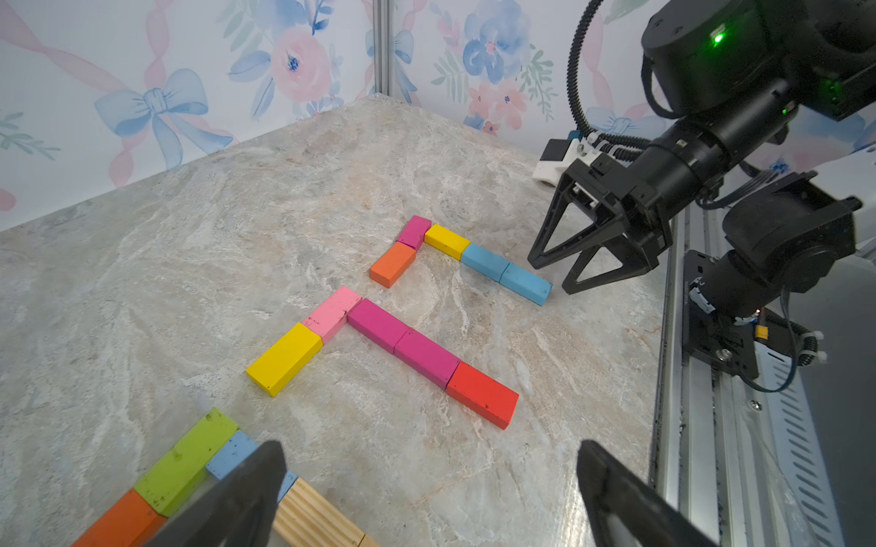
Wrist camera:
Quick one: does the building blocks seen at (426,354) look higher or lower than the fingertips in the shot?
higher
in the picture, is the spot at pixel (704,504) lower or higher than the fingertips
lower
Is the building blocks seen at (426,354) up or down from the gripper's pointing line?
down
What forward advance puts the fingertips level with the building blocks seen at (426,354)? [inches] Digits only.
6.7
